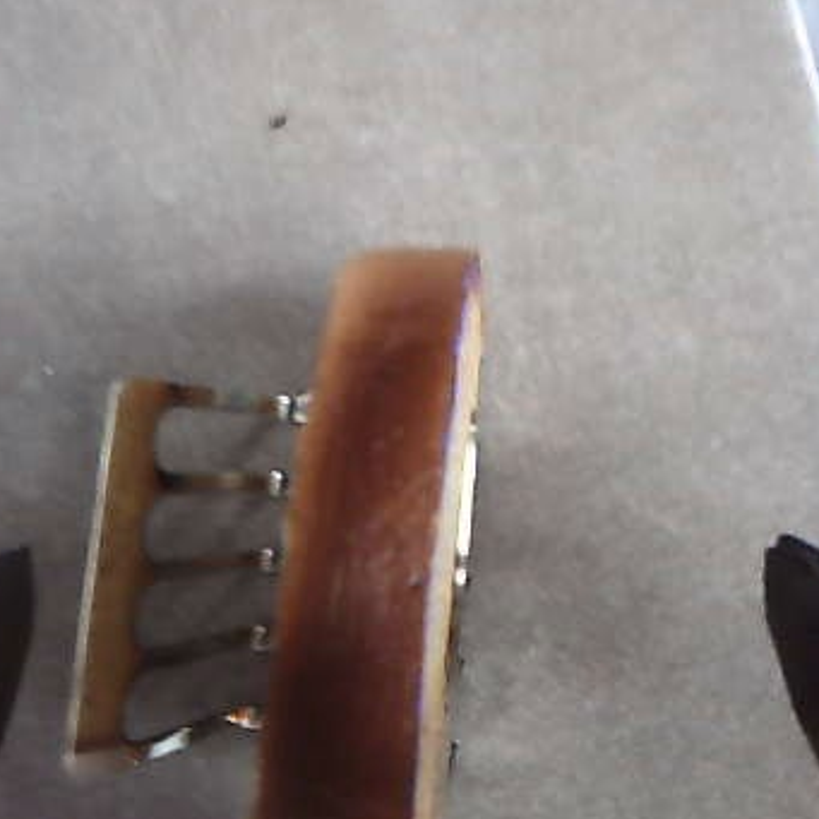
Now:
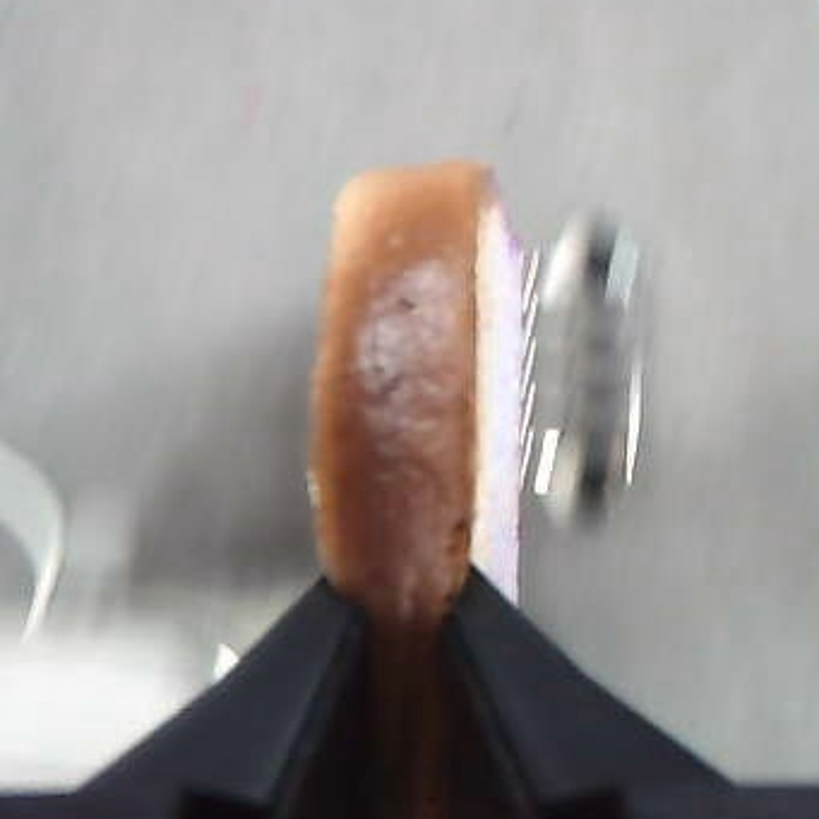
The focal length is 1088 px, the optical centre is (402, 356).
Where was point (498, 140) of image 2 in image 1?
[233, 191]
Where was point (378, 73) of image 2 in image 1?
[46, 57]
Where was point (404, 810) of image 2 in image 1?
moved
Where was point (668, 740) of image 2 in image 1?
on the gripper
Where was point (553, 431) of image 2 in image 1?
hidden
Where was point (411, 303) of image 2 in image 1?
moved
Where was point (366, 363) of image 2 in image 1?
moved
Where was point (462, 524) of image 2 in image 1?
moved
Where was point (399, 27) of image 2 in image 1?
out of view
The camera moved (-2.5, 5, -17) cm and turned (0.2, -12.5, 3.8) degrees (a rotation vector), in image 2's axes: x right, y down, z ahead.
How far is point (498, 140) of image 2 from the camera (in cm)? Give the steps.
Match in image 1: (233, 191)
Lens distortion: small
Without the rotation = (233, 191) rotated by (-0.2, 12.5, -3.8) degrees = (461, 200)
Shift in y = 200 - 140 = 60 px
Pixels from centre = 200 - 356 = -156 px
Depth = (focal length · move down - pixels from centre · move ahead) / shift = (1088 · 5 - (-156) · (-17)) / 60 = (5440 - 2652) / 60 = 2788 / 60 = 46.5 cm
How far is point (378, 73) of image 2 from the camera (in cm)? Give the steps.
Match in image 1: (46, 57)
Lens distortion: small
Without the rotation = (46, 57) rotated by (-0.2, 12.5, -3.8) degrees = (277, 90)
Shift in x = 277 - 378 = -101 px
Pixels from centre = 277 - 402 = -125 px
Depth = (focal length · move right - pixels from centre · move ahead) / shift = (1088 · (-2.5) - (-125) · (-17)) / (-101) = (-2720 - 2125) / (-101) = -4845 / (-101) = 48.0 cm
